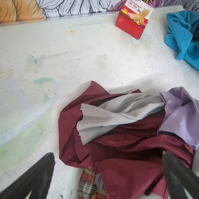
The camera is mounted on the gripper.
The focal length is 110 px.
side shift to align with the red bandage box at (x=134, y=20) (m; use signs: + is right) = +0.094
Vertical direction from the gripper axis to the red bandage box at (x=134, y=20) in wrist view = up
